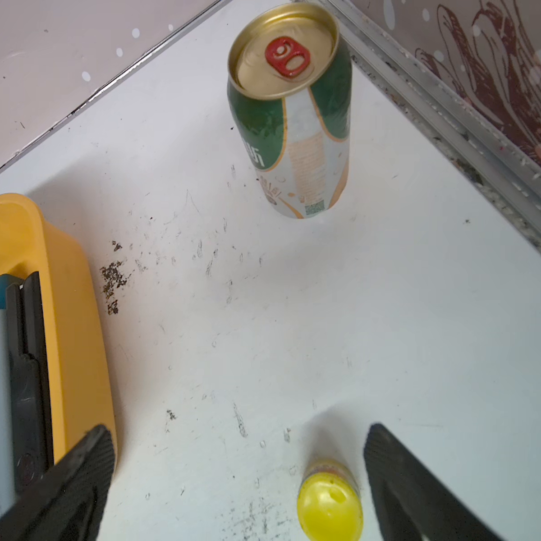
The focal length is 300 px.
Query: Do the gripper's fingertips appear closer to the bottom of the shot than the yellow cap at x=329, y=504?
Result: No.
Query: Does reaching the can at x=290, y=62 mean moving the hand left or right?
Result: Compared with the jaws, the can at x=290, y=62 is off to the right.
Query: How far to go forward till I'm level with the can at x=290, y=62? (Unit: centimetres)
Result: Along the tool axis, the can at x=290, y=62 sits beyond the tool tip by 10.7 cm.
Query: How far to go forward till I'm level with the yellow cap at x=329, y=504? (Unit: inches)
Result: The remaining forward travel before the fingers are even with the yellow cap at x=329, y=504 is 1.1 in.
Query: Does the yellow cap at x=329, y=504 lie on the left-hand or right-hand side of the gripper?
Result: Aligning the TCP with the yellow cap at x=329, y=504 requires a shift to the right.
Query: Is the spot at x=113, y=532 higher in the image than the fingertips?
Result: No.
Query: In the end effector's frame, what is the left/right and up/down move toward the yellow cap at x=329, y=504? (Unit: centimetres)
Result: The alignment correction needed for the yellow cap at x=329, y=504 in the gripper frame is 4.6 cm right and 8.5 cm down.
